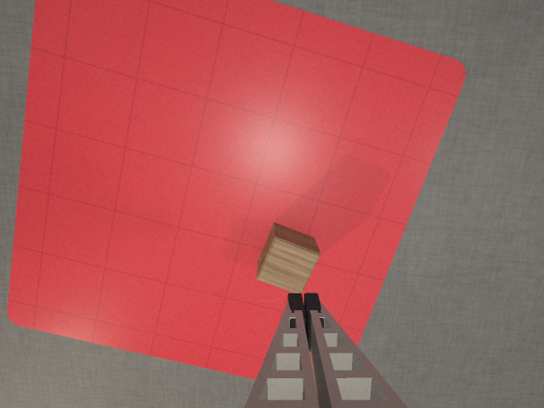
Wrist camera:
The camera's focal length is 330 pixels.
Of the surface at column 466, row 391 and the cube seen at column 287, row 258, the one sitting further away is the surface at column 466, row 391.
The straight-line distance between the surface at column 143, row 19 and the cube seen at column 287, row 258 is 7 in.
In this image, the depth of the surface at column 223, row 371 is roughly 11 in.
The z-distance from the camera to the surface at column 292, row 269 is 9 in.
